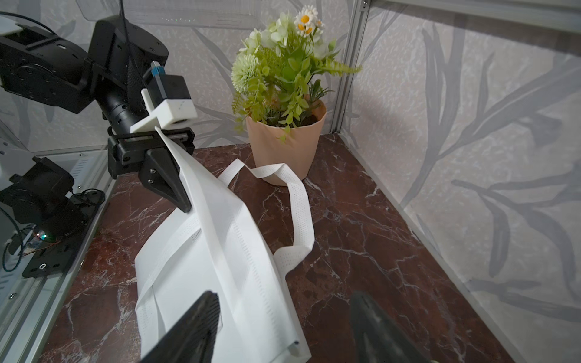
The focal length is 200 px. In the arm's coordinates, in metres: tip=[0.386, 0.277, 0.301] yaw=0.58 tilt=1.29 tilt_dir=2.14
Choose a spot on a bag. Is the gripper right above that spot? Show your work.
Bag: pixel (184, 263)
Going straight down, the gripper lands at: (280, 338)
Offset right in the picture ~ -0.118 m
Offset up in the picture ~ 0.086 m
Picture right, in the arm's axes = (cos(yaw), sin(yaw)) = (cos(0.58), sin(0.58)) = (0.836, 0.548)
Picture up, in the arm's axes = (-sin(yaw), cos(yaw)) = (-0.548, 0.836)
Move = offset right * picture right + offset up * picture up = -0.118 * (0.836, 0.548) + 0.086 * (-0.548, 0.836) = (-0.146, 0.007) m
Target = tip + move = (0.386, 0.277) + (-0.146, 0.007) = (0.240, 0.284) m
Distance to move = sqrt((-0.146)**2 + 0.007**2) = 0.146 m
Lined up (within 0.02 m)? 0.146 >= 0.02, so no
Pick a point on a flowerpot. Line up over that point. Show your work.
Flowerpot: pixel (293, 152)
Going straight down, the gripper lands at: (280, 338)
Offset right in the picture ~ 0.024 m
Offset up in the picture ~ 0.354 m
Picture right, in the arm's axes = (cos(yaw), sin(yaw)) = (cos(0.58), sin(0.58)) = (0.836, 0.548)
Picture up, in the arm's axes = (-sin(yaw), cos(yaw)) = (-0.548, 0.836)
Move = offset right * picture right + offset up * picture up = 0.024 * (0.836, 0.548) + 0.354 * (-0.548, 0.836) = (-0.174, 0.309) m
Target = tip + move = (0.386, 0.277) + (-0.174, 0.309) = (0.212, 0.586) m
Distance to move = sqrt((-0.174)**2 + 0.309**2) = 0.355 m
Lined up before moving (within 0.02 m)? 0.355 >= 0.02, so no
